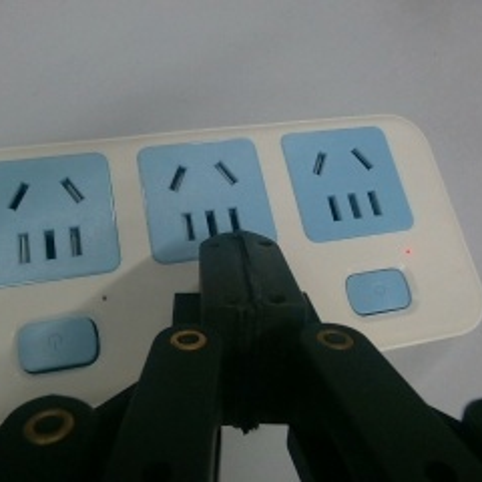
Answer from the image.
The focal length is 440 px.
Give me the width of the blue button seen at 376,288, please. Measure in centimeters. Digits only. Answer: 1.1
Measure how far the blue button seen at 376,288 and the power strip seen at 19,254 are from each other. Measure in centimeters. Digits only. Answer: 9.4
